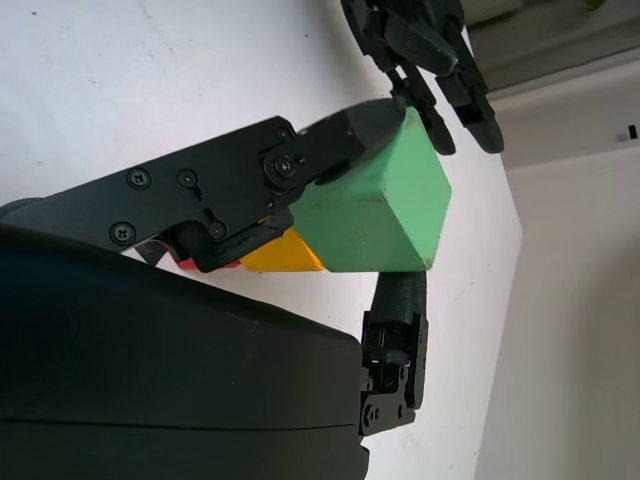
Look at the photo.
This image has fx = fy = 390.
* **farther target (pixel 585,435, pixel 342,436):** Pixel 585,435
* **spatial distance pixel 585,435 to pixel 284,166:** 787 mm
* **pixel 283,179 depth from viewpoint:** 90 mm
